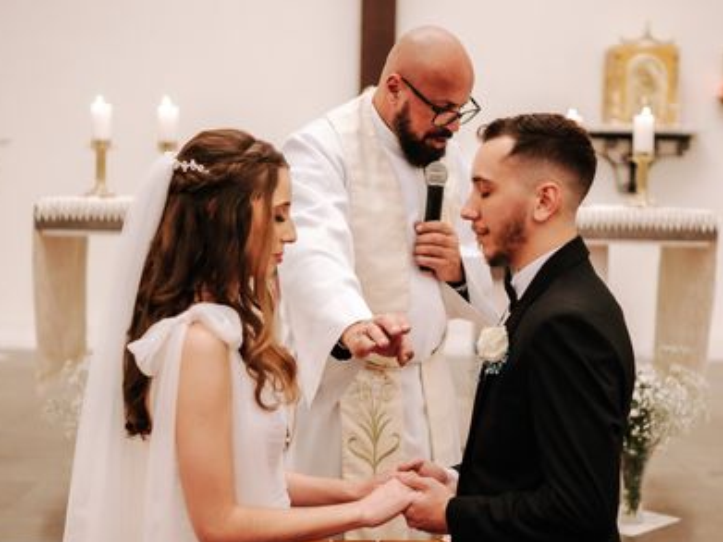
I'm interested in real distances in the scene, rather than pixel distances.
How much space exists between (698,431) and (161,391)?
187 inches

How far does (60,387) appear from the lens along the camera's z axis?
219 inches

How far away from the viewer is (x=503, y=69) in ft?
28.8

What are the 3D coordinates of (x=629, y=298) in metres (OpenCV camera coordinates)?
(2.07, 0.21, 8.87)

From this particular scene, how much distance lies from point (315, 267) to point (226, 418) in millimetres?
1231

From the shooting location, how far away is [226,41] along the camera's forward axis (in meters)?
8.79

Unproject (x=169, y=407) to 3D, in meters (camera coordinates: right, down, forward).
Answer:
(-0.34, 0.24, 2.04)

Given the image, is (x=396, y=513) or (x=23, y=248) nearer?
(x=396, y=513)

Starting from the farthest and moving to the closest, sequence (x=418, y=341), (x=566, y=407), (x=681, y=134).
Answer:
(x=681, y=134) > (x=418, y=341) > (x=566, y=407)

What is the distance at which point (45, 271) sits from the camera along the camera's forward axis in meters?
5.47

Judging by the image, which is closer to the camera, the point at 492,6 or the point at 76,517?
the point at 76,517

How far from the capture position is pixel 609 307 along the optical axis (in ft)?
6.71

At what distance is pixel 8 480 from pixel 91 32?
468 cm

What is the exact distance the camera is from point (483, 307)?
11.7 ft

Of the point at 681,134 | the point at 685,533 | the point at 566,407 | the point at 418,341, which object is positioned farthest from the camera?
the point at 681,134

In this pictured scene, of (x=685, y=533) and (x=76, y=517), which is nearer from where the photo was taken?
(x=76, y=517)

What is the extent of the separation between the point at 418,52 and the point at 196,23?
5.86 m

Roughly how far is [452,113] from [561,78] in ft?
18.4

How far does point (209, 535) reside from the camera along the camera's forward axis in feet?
6.71

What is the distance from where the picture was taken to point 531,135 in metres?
2.15

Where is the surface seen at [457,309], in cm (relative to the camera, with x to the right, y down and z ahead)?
(31, 12, 368)

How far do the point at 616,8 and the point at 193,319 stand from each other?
24.2 feet

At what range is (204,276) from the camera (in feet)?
7.02
